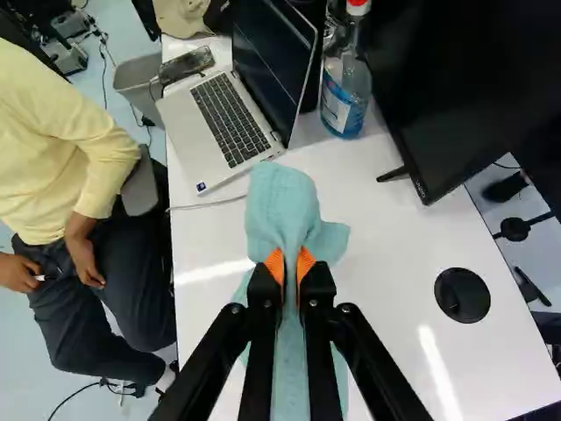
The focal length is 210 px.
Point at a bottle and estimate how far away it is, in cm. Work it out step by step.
Pixel: (347, 79)
Opposite edges: (323, 66), (368, 70)
Size in the image = sqrt((368 - 323)^2 + (70 - 66)^2) = 45 px
True size ≈ 7.8 cm
Distance from the camera = focal length * true size / size in the image = 210 * 7.8 / 45 = 36.4 cm
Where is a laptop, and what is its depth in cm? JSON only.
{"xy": [229, 123], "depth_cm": 49.5}
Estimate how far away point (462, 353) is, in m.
0.33
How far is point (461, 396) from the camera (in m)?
0.31
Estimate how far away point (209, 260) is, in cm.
40.8
